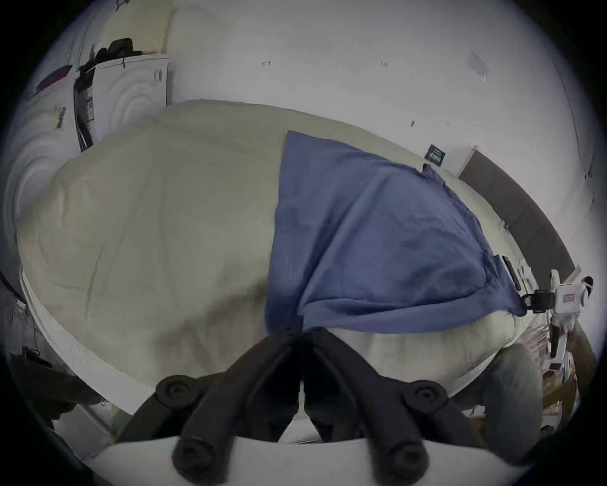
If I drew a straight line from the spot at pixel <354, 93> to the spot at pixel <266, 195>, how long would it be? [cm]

roughly 104.6 cm

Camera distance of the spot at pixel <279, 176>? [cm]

roughly 27.2 cm

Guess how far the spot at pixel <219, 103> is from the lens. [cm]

roughly 68.3 cm

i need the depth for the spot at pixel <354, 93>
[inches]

roughly 31.0 in

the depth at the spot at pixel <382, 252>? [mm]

roughly 232 mm

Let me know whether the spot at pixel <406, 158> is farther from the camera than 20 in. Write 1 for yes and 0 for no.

1

